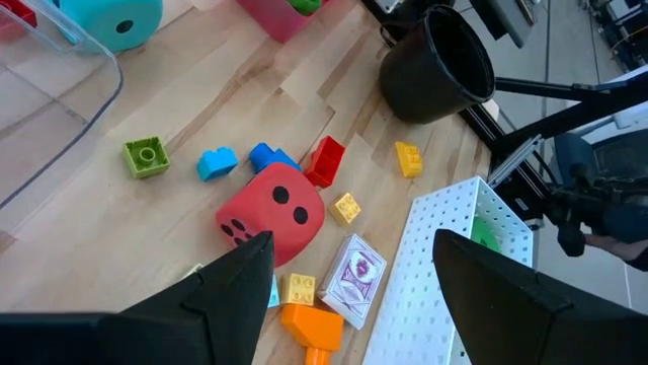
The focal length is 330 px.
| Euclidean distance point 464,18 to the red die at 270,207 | 49 centimeters. |
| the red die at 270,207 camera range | 30 centimeters. |
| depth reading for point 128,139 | 32 centimeters. |
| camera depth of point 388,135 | 56 centimeters. |
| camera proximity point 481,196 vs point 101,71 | Point 101,71. |
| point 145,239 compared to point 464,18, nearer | Point 145,239. |
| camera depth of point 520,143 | 72 centimeters. |
